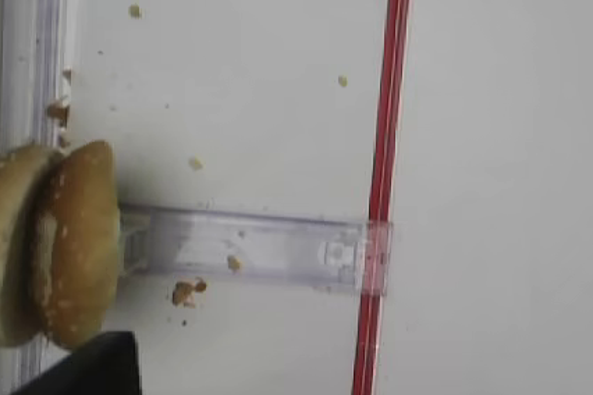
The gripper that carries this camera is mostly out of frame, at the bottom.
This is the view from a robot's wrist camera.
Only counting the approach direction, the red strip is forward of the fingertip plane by 22.0 centimeters.
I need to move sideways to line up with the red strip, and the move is 0.5 centimeters right.
